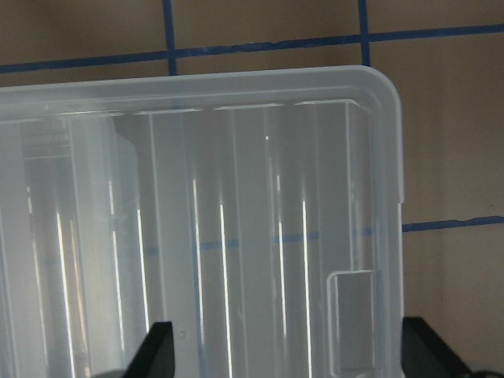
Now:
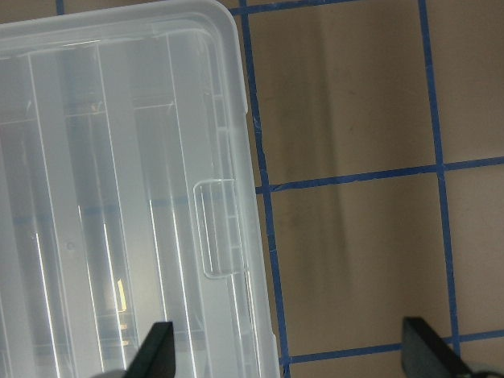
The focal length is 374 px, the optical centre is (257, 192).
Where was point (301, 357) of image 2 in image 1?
out of view
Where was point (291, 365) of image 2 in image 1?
out of view
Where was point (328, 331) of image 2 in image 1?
out of view
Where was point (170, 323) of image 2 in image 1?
on the gripper
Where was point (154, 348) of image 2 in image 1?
on the gripper
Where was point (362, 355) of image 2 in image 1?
out of view
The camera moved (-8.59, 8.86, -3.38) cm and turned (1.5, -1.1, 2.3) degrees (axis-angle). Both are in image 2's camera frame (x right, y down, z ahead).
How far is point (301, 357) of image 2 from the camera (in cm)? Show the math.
Same point in image 1: out of view, so can't triangulate
Depth: about 51.8 cm
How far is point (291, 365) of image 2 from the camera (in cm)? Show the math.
Same point in image 1: out of view, so can't triangulate
Depth: about 51.8 cm
